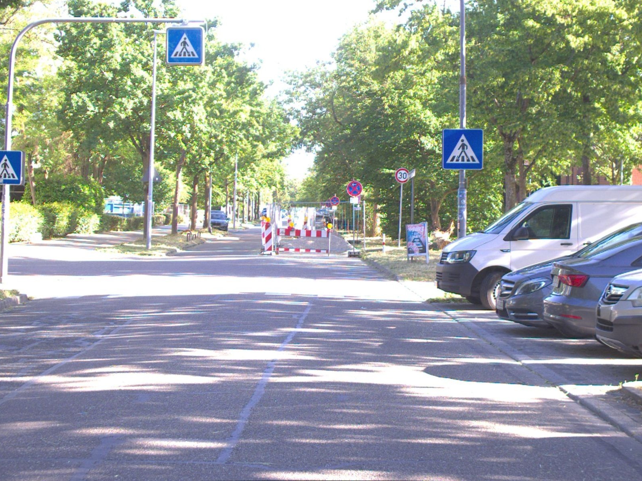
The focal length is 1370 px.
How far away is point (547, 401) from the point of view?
1152 cm

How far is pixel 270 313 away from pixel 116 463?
11.9m

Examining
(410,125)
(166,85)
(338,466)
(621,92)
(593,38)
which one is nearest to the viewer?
(338,466)

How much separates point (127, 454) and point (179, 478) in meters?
0.91

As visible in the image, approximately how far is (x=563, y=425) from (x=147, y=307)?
1281 cm

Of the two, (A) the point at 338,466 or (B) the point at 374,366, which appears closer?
(A) the point at 338,466

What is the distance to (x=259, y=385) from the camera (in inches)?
473

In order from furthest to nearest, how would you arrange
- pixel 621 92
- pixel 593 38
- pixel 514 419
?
1. pixel 621 92
2. pixel 593 38
3. pixel 514 419

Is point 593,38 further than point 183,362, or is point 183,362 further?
point 593,38

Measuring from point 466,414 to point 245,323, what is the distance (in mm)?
8232

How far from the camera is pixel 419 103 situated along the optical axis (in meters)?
58.7

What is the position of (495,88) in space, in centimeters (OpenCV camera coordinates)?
(447, -386, 3522)

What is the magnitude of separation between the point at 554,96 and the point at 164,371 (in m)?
22.6

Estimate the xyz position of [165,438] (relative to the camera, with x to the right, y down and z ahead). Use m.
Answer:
(-1.04, 1.32, 9.19)

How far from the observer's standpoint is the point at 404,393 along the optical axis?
11826 mm

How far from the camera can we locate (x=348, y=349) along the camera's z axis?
15493 mm

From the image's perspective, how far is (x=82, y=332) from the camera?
1781cm

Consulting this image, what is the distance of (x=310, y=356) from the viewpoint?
14605 millimetres

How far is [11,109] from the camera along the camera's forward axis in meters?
62.5

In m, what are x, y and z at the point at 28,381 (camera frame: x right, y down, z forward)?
(-2.66, 1.27, 12.50)

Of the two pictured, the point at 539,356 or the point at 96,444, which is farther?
the point at 539,356

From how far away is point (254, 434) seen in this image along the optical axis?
939 cm

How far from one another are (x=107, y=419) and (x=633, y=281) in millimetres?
5755
